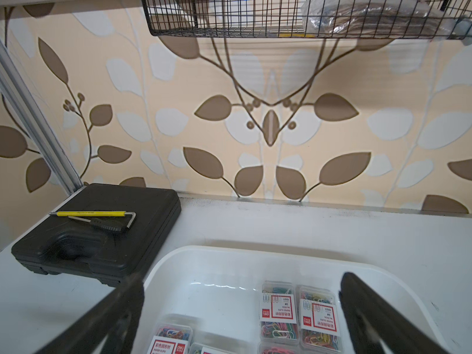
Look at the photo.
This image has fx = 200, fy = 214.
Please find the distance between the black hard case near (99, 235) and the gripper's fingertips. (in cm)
approximately 37.5 cm
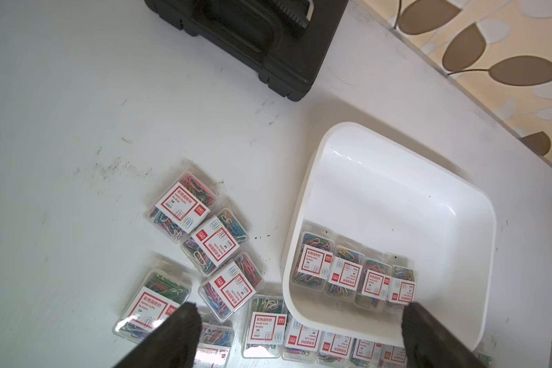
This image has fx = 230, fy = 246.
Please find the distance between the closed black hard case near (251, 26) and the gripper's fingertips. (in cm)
approximately 32.7 cm
